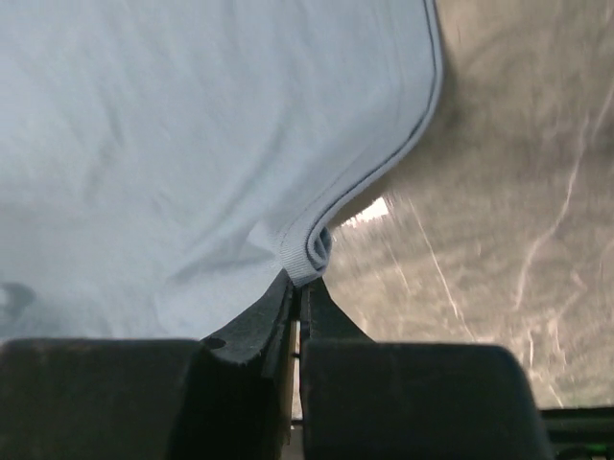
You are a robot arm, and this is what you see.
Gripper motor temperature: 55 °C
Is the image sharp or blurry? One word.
Blurry
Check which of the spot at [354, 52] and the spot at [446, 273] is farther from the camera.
The spot at [446, 273].
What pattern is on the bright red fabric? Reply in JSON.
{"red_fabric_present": false, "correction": "The fabric is light blue-grey and looks plain."}
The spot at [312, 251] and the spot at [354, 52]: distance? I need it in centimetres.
About 11.9 cm.
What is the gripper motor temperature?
The gripper motor temperature is 55 °C.
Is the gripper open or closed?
The gripper is closed, with its tips together on the fabric.
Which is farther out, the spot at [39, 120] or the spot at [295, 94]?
The spot at [39, 120].
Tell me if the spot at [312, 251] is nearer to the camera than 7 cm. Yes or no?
No.
